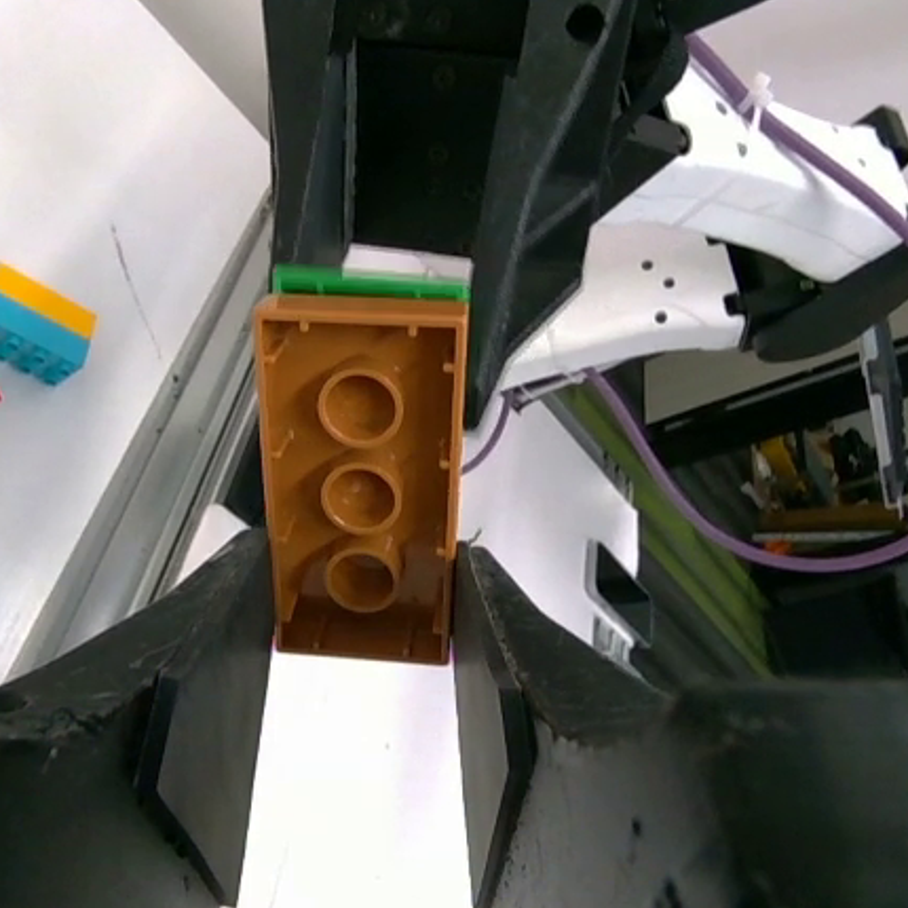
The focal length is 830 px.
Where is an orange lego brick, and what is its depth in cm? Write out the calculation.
Position in the image: (360, 374)
Edge pixels: (264, 473), (458, 482)
Apparent span = √((458 − 264)² + (482 − 473)²) = 194 px
True span ≈ 3.2 cm
Depth = focal length × true span / apparent span = 830 × 3.2 / 194 = 13.7 cm
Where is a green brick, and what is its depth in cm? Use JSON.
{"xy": [290, 277], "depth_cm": 13.5}
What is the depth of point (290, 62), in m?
0.164
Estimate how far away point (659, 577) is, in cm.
325.6
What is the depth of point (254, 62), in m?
0.737
